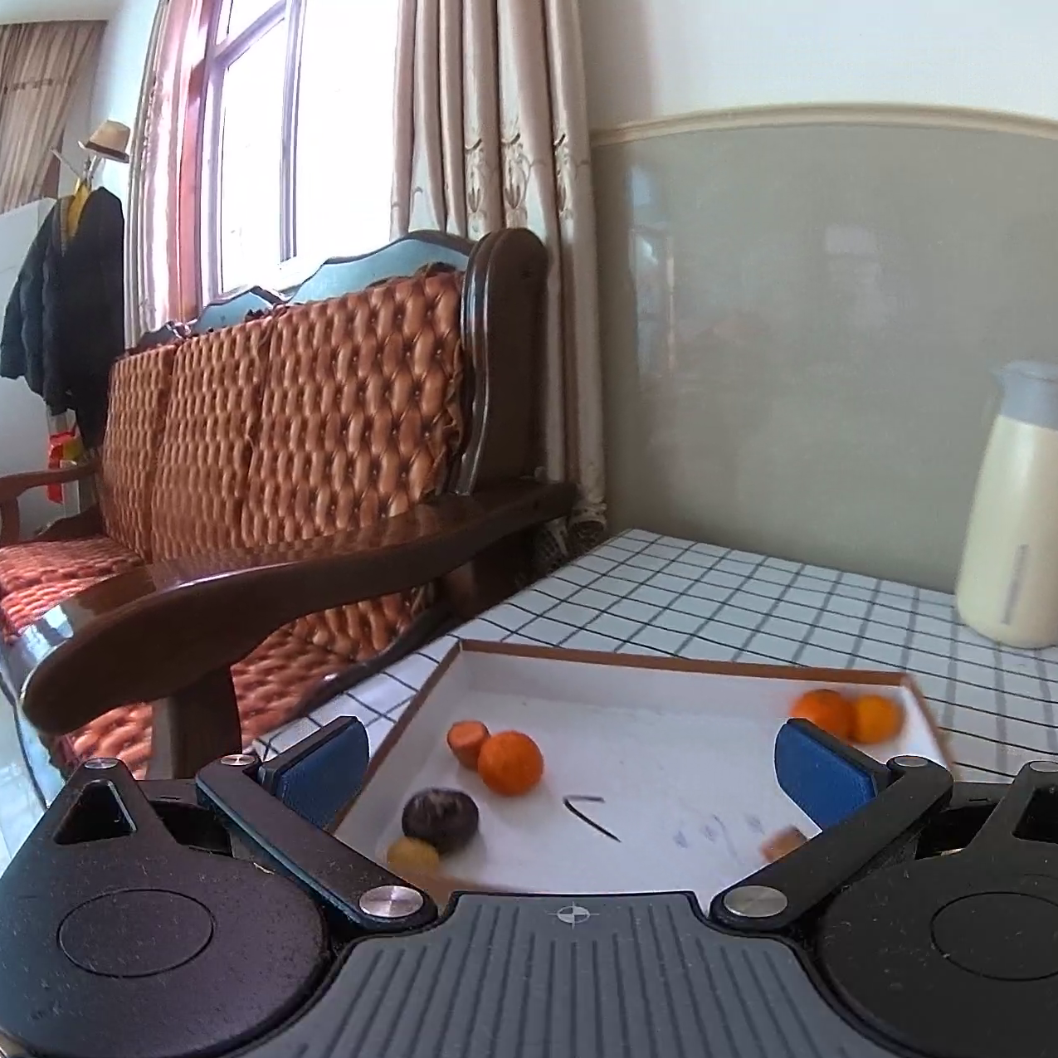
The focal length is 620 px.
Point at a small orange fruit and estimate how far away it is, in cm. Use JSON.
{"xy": [512, 758], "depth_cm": 35.2}
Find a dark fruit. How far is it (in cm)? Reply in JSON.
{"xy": [442, 818], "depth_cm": 30.7}
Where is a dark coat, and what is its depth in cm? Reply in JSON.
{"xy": [69, 334], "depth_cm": 143.2}
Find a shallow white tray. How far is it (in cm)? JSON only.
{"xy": [668, 739], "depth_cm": 40.8}
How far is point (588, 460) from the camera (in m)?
0.826
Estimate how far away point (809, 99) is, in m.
0.545
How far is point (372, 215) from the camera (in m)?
1.069
